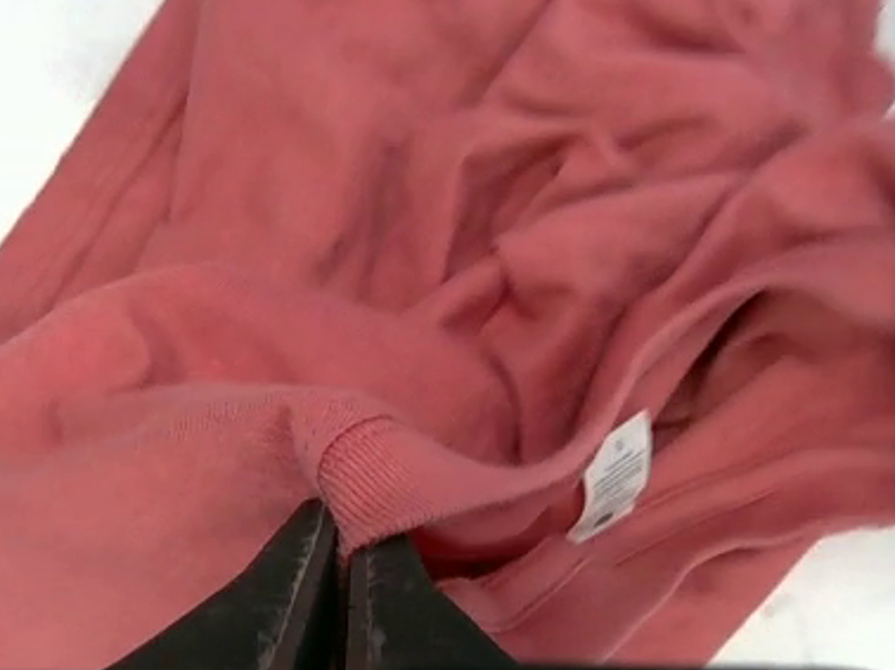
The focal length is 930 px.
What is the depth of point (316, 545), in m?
0.120
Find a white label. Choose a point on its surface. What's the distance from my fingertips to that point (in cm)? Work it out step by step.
Where the fingertips would meet: at (342, 521), depth ≈ 14.9 cm
White label: at (619, 467), depth ≈ 22.4 cm
Ahead = object depth − fingertip depth = 22.4 − 14.9 = 7.5 cm
Right of the fingertips ≈ 6.4 cm
Down from the fingertips ≈ -0.5 cm
Distance = √(ahead² + right² + down²) = √(7.5² + 6.4² + (-0.5)²) = 9.9 cm
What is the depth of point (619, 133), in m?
0.264
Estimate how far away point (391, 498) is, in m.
0.133
